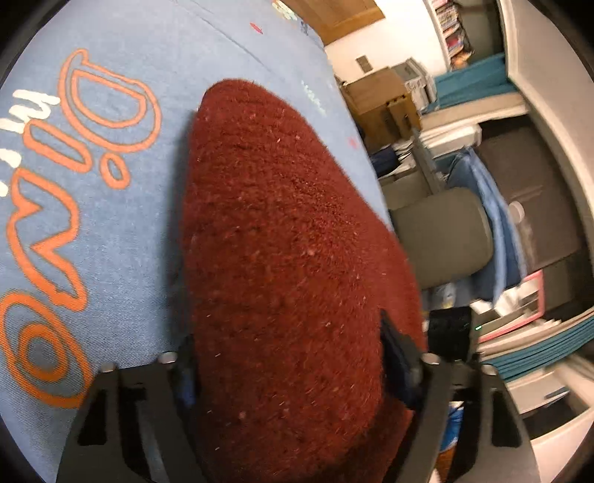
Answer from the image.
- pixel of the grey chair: column 441, row 237
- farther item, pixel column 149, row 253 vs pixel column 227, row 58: Pixel column 227, row 58.
